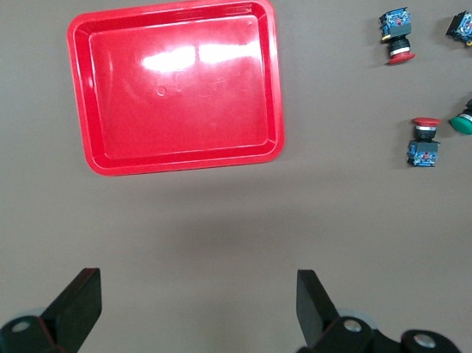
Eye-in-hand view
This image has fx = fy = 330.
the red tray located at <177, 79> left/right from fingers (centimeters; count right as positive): -6
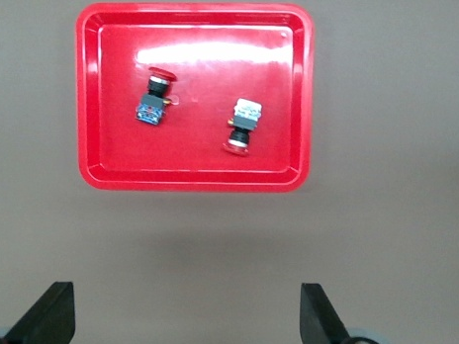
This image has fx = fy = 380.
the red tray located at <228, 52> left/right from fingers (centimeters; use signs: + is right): 3
